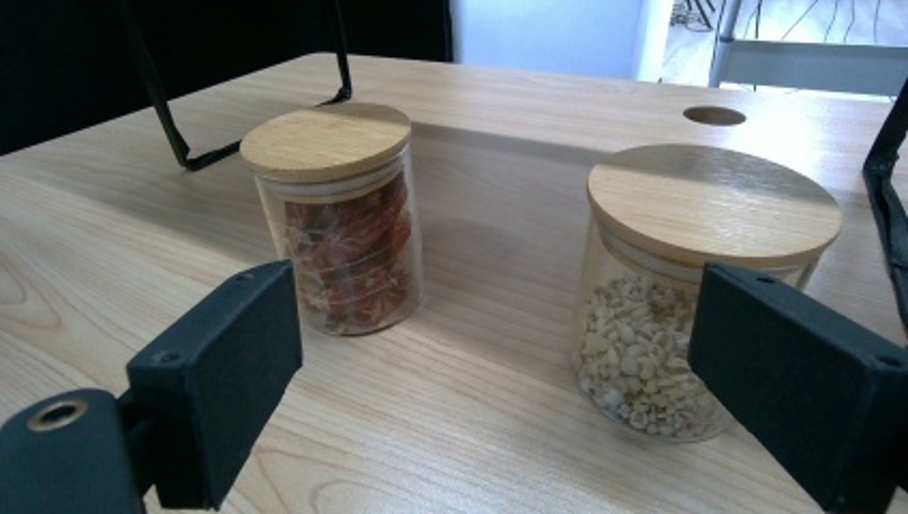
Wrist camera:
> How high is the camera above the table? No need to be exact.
6 in
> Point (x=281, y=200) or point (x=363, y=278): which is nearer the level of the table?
point (x=363, y=278)
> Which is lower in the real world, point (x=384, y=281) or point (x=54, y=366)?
point (x=54, y=366)
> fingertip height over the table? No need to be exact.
3 in
